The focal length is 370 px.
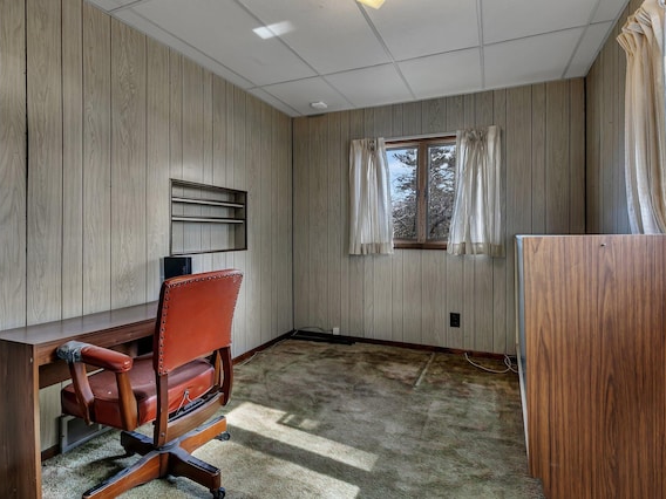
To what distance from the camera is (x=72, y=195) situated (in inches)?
85.1

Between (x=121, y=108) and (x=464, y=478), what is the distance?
2.93 metres

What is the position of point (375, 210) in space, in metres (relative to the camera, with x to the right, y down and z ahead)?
(0.45, -0.41, 3.83)

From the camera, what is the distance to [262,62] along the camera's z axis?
9.61 feet

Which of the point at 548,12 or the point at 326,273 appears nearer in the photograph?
the point at 548,12

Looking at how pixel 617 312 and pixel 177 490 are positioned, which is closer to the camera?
pixel 617 312

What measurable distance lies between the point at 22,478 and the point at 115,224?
4.55ft

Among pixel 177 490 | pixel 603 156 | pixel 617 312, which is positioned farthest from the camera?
pixel 603 156

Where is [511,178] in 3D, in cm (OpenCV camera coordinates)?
(167, -66, 336)

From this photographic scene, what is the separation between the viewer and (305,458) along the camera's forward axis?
1954mm

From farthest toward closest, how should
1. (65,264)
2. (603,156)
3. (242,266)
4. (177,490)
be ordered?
1. (242,266)
2. (603,156)
3. (65,264)
4. (177,490)

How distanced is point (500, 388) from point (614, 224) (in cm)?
143

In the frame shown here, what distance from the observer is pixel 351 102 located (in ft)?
12.4

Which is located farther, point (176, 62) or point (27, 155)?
point (176, 62)

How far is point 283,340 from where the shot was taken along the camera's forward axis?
4.11 m

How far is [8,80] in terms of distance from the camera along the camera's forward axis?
6.17ft

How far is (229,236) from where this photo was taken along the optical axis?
3.53 m

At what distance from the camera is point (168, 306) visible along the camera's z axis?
1501mm

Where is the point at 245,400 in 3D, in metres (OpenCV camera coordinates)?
(-0.63, 1.08, 2.66)

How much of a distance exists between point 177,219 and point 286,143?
1817mm

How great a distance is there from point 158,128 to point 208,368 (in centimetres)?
180

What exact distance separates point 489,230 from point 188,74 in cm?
289

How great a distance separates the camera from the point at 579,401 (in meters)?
1.45
